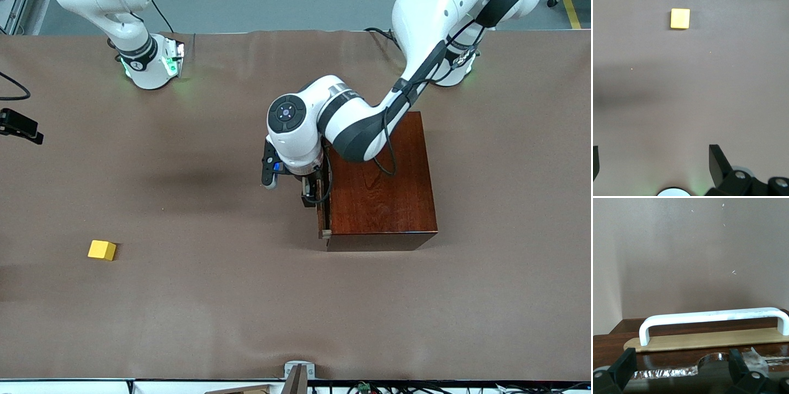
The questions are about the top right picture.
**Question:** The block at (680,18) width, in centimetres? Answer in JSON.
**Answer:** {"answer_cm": 5.1}

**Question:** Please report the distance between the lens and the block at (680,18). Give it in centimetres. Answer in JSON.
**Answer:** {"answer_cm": 50.7}

